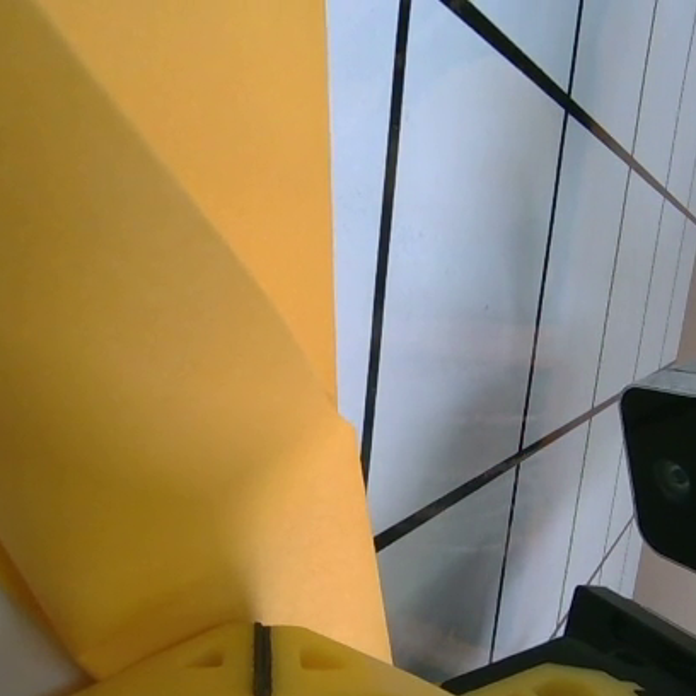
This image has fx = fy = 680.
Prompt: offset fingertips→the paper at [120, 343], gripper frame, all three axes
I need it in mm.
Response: 14 millimetres to the left; 49 millimetres up; 6 millimetres back

